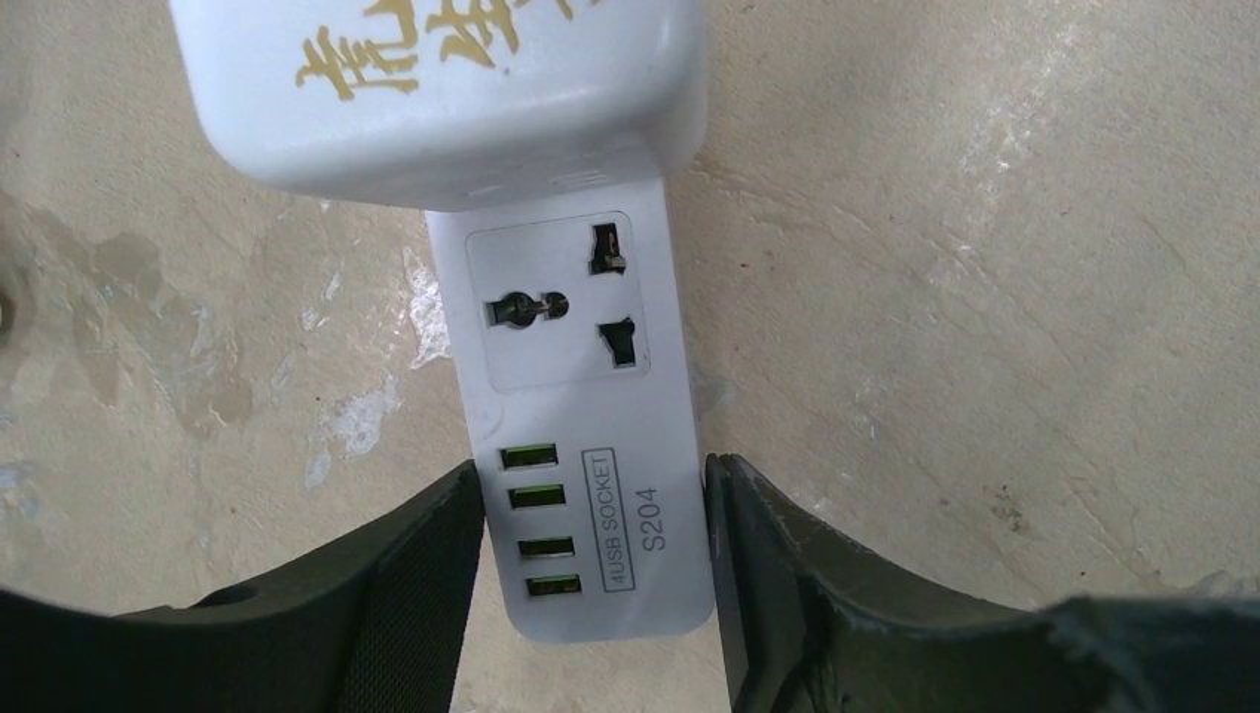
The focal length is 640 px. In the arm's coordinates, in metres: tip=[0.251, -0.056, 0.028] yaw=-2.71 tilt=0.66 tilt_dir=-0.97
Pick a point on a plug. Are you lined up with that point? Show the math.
Plug: pixel (497, 112)
Spot straight below the gripper: (605, 466)
Error right in the image ≈ 0.001 m
Error up in the image ≈ 0.064 m
Image right, in the arm's axes = (cos(yaw), sin(yaw)) = (cos(-2.71), sin(-2.71)) = (-0.908, -0.418)
Image up, in the arm's axes = (-sin(yaw), cos(yaw)) = (0.418, -0.908)
Move = error right × image right + error up × image up = 0.001 × (-0.908, -0.418) + 0.064 × (0.418, -0.908) = (0.026, -0.059) m
Target = tip + move = (0.251, -0.056) + (0.026, -0.059) = (0.277, -0.115) m
Length of the move = √(0.026² + (-0.059)²) = 0.064 m
Lined up (within 0.02 m)? 0.064 ≥ 0.02, so no
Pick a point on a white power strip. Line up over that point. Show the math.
White power strip: pixel (557, 282)
Spot straight below the gripper: (605, 466)
Error right in the image ≈ -0.007 m
Error up in the image ≈ 0.043 m
Image right, in the arm's axes = (cos(yaw), sin(yaw)) = (cos(-2.71), sin(-2.71)) = (-0.908, -0.418)
Image up, in the arm's axes = (-sin(yaw), cos(yaw)) = (0.418, -0.908)
Move = error right × image right + error up × image up = -0.007 × (-0.908, -0.418) + 0.043 × (0.418, -0.908) = (0.024, -0.036) m
Target = tip + move = (0.251, -0.056) + (0.024, -0.036) = (0.275, -0.092) m
Length of the move = √(0.024² + (-0.036)²) = 0.043 m
Lined up already (within 0.02 m)? 0.043 ≥ 0.02, so no
